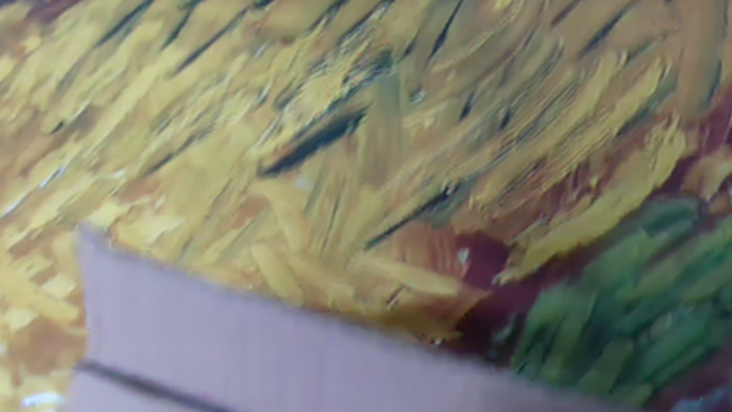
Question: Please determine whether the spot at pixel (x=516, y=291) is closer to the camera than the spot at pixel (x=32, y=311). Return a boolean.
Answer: true

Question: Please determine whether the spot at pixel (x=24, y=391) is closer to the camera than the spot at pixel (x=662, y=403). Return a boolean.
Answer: false

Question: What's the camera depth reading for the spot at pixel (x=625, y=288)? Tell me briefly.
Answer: The spot at pixel (x=625, y=288) sits about 389mm away.

